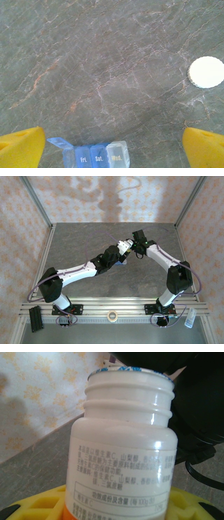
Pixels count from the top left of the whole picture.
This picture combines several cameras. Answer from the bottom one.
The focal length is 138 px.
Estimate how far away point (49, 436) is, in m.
0.525
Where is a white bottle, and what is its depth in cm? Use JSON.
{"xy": [122, 439], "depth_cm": 4.8}
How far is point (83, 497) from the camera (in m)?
0.053
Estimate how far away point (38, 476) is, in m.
0.401
